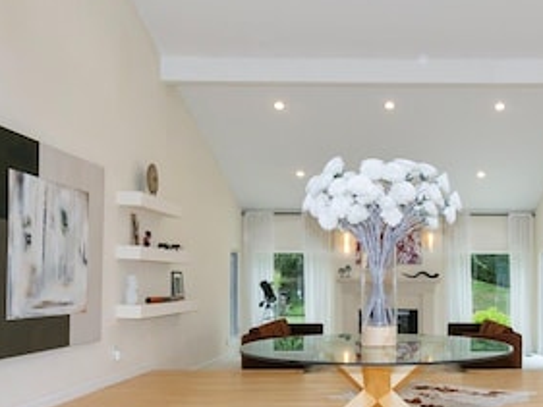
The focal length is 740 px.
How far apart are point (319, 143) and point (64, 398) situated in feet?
17.6

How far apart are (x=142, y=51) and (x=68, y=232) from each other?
2.82 metres

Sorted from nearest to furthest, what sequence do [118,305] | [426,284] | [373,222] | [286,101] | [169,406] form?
1. [373,222]
2. [169,406]
3. [118,305]
4. [286,101]
5. [426,284]

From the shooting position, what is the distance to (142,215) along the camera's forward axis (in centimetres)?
808

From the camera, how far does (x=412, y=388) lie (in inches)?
252

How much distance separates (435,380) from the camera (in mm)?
6821

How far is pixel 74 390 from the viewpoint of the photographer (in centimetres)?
634

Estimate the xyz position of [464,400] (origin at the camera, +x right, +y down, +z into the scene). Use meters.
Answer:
(1.54, 1.57, 5.77)

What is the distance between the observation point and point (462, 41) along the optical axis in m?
8.03

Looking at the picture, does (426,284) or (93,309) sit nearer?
(93,309)

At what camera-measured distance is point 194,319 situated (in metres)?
9.98

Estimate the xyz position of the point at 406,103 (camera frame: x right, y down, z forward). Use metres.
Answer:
(1.71, -1.27, 9.23)

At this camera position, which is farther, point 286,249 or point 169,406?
point 286,249

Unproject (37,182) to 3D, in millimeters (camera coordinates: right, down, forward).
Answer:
(-1662, -155, 5700)

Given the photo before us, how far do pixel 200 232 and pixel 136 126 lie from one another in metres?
2.69

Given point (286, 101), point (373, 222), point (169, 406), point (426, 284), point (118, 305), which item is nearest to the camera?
point (373, 222)

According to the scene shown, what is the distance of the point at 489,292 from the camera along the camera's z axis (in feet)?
41.7

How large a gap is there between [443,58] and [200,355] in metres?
5.06

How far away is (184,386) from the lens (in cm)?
693

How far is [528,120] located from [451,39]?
2.02m

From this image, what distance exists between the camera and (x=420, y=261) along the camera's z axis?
12566 mm

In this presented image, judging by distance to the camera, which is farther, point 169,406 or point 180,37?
point 180,37

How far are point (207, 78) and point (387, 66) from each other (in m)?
2.08
